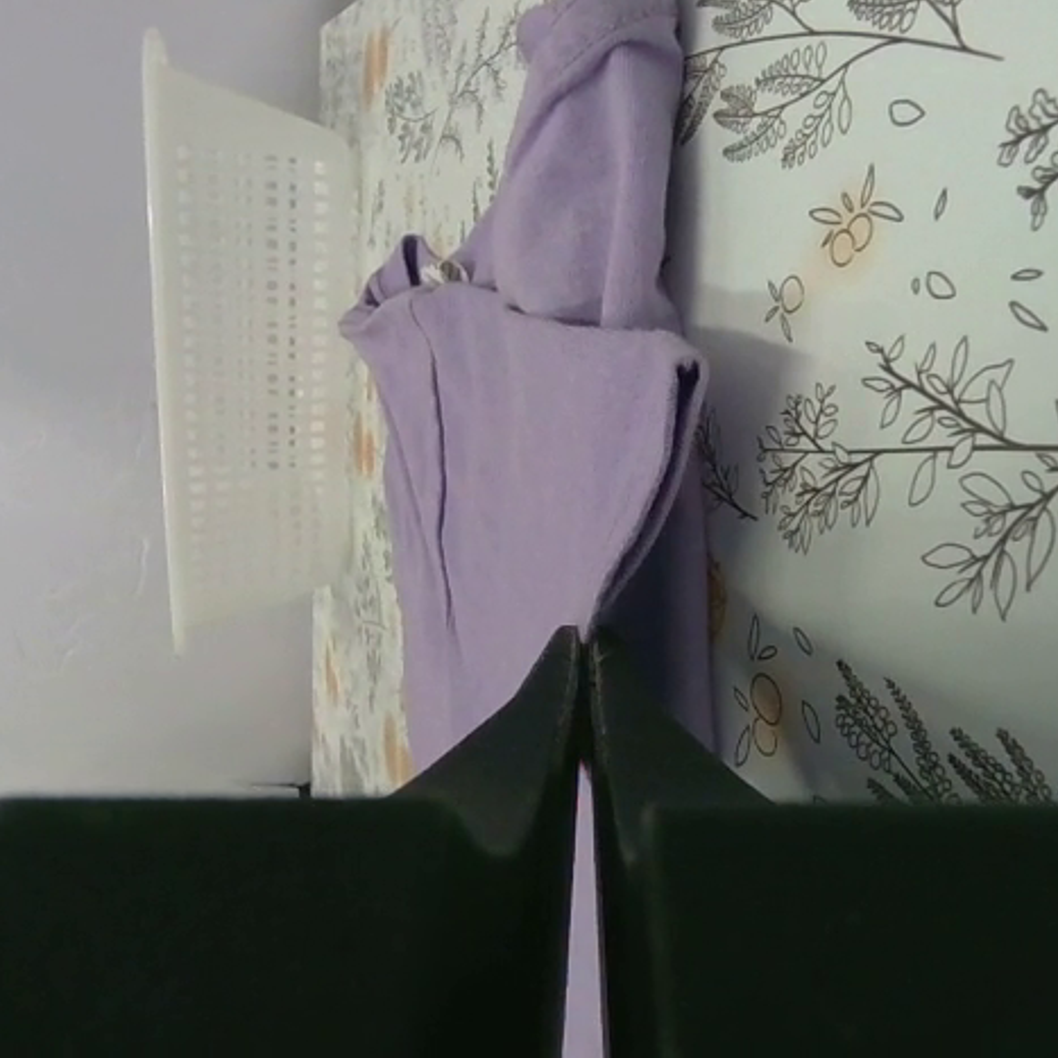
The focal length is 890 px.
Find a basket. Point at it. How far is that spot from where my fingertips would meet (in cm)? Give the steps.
Where the fingertips would meet: pixel (586, 641), depth ≈ 14.9 cm
Basket: pixel (248, 182), depth ≈ 45.7 cm
Forward = object depth - fingertip depth = 45.7 - 14.9 = 30.8 cm
Right of the fingertips ≈ -17.8 cm
Down from the fingertips ≈ -19.7 cm
Distance = √(forward² + right² + down²) = √(30.8² + (-17.8)² + (-19.7)²) = 40.7 cm
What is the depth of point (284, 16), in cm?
67.1
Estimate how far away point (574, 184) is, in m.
0.169
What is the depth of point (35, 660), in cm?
79.1
